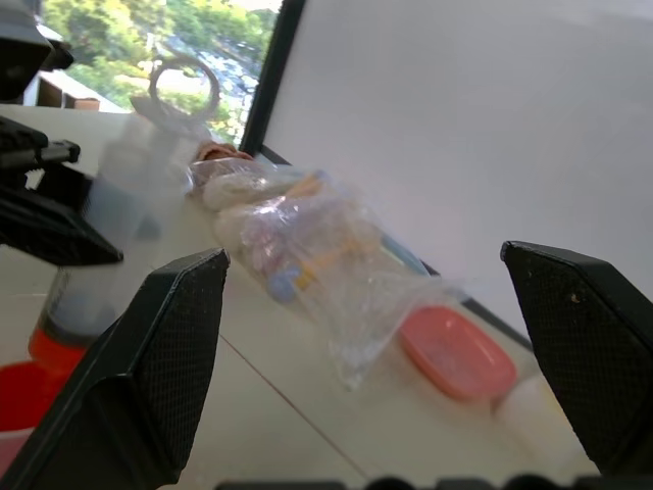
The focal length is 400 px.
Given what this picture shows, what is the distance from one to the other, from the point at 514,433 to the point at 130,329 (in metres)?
0.462

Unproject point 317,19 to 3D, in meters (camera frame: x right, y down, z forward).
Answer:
(-0.007, -0.433, 0.773)

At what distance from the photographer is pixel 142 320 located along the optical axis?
6.7 cm

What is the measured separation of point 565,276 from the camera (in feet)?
0.253

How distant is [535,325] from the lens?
0.088 meters

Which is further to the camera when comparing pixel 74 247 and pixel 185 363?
pixel 74 247

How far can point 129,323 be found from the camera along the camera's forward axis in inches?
2.65

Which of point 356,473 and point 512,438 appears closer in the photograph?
point 356,473

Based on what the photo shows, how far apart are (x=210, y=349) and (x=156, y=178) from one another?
135mm

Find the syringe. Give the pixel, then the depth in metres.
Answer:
(113, 226), 0.197 metres

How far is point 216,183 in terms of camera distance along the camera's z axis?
21.04 inches

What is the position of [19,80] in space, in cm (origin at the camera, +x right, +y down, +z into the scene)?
(-14.2, -7.8, 18.9)

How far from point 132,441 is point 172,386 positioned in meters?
0.010

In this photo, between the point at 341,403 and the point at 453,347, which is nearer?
the point at 341,403

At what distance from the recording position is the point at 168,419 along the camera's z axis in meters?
0.068

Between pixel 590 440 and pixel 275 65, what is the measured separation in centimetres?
85.8

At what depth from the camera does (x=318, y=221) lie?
22.18 inches

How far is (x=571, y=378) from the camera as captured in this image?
0.247 feet
